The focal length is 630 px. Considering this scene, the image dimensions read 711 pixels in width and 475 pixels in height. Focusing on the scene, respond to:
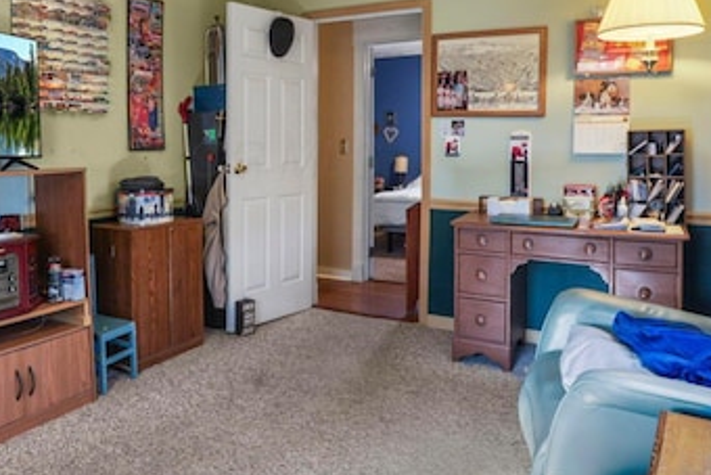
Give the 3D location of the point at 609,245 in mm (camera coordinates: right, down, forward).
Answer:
(1223, 18, 3418)

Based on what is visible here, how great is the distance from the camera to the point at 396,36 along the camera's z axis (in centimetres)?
520

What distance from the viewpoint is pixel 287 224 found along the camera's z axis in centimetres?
443

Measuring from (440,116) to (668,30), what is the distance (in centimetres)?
140

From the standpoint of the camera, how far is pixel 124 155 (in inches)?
141

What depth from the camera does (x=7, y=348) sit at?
2.47 m

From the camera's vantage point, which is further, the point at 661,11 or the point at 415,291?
the point at 415,291

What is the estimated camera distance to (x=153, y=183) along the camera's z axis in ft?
11.5

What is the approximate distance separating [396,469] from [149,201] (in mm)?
1897

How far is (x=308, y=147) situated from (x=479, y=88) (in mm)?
1265

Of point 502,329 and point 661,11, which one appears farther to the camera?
point 502,329

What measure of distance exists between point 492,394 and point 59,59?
2.76 metres

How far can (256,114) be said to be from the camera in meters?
4.04

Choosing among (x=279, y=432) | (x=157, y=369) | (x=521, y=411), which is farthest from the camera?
(x=157, y=369)

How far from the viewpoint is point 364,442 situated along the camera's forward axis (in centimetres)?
271

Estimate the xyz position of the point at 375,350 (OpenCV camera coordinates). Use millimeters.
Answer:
(86, 640, 3855)

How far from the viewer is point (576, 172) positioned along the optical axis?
3939mm

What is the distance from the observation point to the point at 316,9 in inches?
175

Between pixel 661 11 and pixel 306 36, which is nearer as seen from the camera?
pixel 661 11

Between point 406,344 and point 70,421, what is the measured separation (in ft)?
6.59

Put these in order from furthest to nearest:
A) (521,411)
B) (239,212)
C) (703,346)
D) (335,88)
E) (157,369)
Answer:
(335,88) → (239,212) → (157,369) → (521,411) → (703,346)

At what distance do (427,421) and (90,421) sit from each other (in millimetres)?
1461

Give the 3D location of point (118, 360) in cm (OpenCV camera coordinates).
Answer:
(-123, 64, 320)
